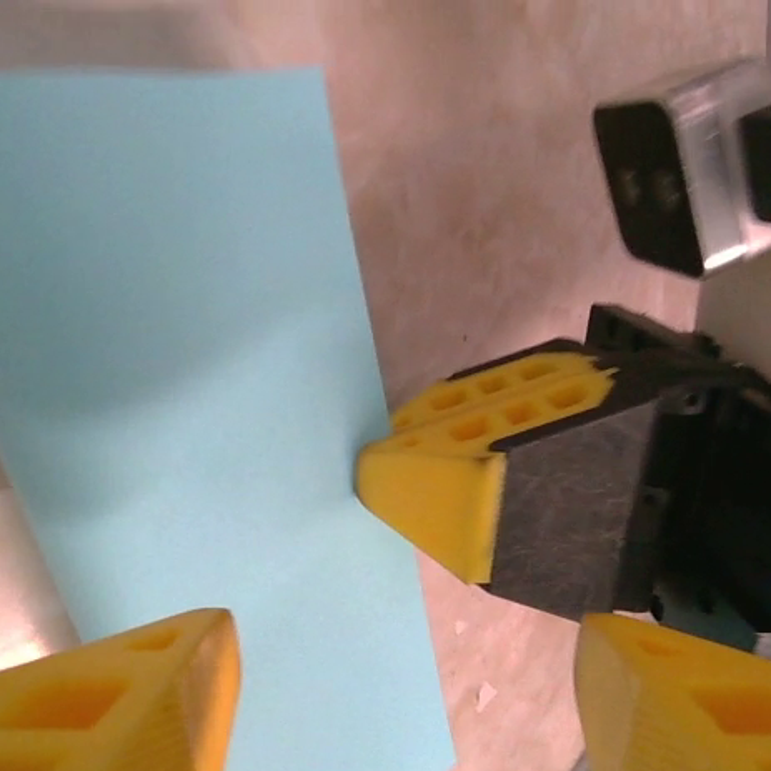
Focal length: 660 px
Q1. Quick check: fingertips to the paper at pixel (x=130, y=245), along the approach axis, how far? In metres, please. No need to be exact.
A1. About 0.05 metres.

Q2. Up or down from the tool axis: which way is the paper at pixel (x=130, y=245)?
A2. It's up in the gripper's frame.

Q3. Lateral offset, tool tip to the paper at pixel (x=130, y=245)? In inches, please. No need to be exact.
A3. 2 inches to the left, roughly.

